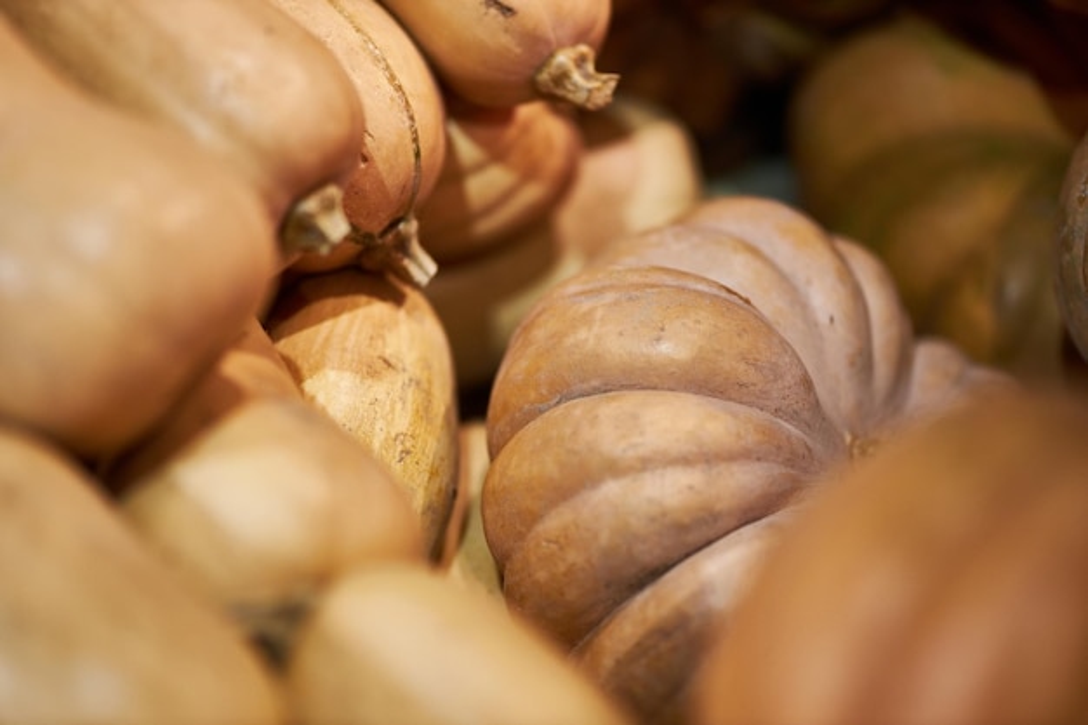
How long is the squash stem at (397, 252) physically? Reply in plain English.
The true length of the squash stem at (397, 252), not its pixel size, is 4.7 centimeters.
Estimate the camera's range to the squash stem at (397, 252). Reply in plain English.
In camera coordinates, the squash stem at (397, 252) has a depth of 86.6 centimeters.
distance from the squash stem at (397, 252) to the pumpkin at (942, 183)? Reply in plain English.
The distance separating the squash stem at (397, 252) and the pumpkin at (942, 183) is roughly 41.0 centimeters.
